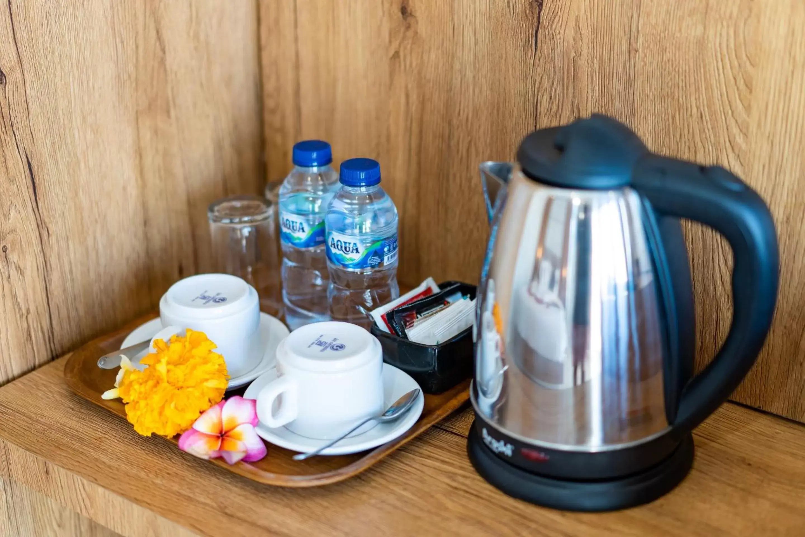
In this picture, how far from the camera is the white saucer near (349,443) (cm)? 93.5cm
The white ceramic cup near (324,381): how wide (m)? 0.094m
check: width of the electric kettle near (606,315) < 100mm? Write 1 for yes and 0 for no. 0
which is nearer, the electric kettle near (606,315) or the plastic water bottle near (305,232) The electric kettle
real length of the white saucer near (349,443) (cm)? 12.9cm
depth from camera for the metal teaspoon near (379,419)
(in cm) 95.4cm
